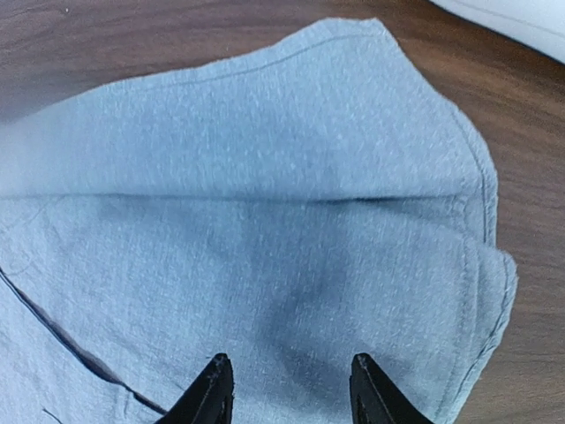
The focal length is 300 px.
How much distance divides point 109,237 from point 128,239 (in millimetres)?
10

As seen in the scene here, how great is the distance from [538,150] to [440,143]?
63 mm

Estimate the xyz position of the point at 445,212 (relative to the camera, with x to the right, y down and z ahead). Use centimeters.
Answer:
(6.1, 0.1, 10.5)

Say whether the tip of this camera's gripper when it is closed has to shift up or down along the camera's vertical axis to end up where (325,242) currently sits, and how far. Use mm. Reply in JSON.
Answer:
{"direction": "up", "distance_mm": 43}

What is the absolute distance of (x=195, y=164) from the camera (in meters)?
0.107

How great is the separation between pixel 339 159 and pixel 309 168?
11mm

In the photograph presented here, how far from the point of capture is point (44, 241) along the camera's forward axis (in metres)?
0.114

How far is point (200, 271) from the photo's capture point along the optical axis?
10.9 centimetres

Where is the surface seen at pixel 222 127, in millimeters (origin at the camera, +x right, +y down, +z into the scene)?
(-24, -31, 108)

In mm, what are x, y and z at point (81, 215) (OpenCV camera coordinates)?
(-93, 2, 114)

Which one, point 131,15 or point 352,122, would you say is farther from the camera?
point 131,15

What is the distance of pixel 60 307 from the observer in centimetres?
11.2

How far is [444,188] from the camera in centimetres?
10.3

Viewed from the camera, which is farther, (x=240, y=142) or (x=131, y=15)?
(x=131, y=15)

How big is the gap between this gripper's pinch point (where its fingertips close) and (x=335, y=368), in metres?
0.023

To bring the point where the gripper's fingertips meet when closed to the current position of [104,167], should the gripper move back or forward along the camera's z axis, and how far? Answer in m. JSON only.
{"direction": "forward", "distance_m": 0.021}

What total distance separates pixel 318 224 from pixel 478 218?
0.217ft

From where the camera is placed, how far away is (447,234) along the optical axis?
10.4 cm

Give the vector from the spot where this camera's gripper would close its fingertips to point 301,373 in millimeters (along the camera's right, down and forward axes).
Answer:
(4, 9, 13)

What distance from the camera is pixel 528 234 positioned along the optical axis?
0.106 metres

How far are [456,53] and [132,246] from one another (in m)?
0.171

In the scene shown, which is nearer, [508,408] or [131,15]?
[508,408]

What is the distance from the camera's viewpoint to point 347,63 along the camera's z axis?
0.111 metres

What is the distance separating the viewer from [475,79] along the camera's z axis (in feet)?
0.369

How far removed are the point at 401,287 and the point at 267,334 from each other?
0.175ft
